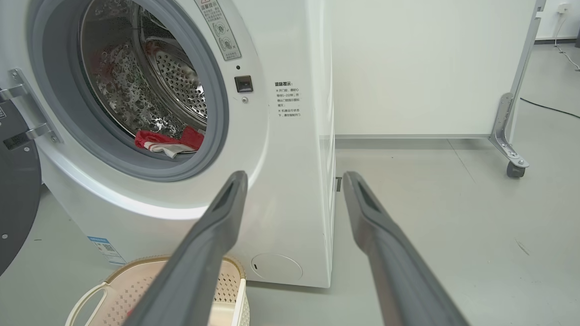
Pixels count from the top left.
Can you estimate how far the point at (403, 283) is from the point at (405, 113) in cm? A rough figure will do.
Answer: Roughly 93 centimetres in a straight line.
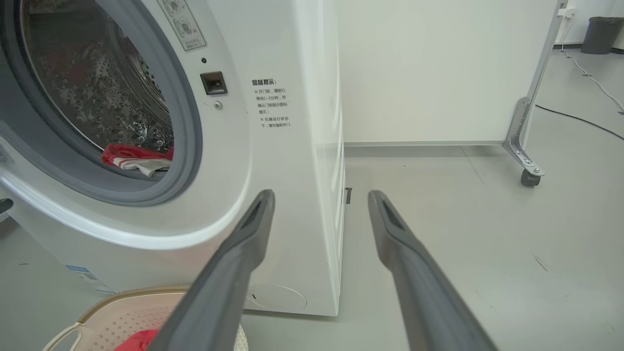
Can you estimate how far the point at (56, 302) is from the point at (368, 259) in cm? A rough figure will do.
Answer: Roughly 80 centimetres in a straight line.
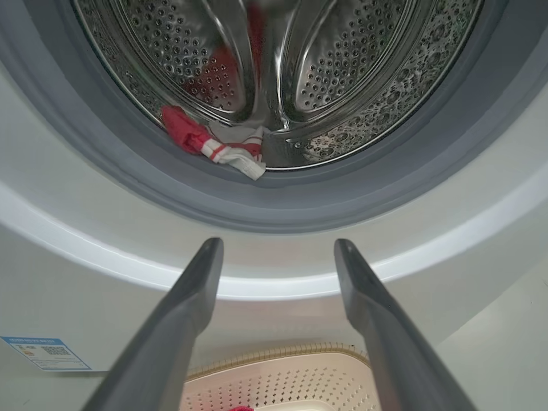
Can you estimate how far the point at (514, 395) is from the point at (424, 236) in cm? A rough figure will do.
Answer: Roughly 43 centimetres in a straight line.
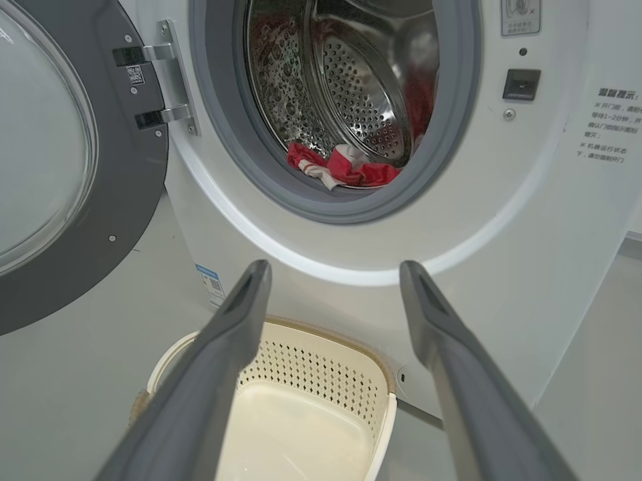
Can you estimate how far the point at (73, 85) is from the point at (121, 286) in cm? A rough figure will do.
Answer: Roughly 58 centimetres in a straight line.
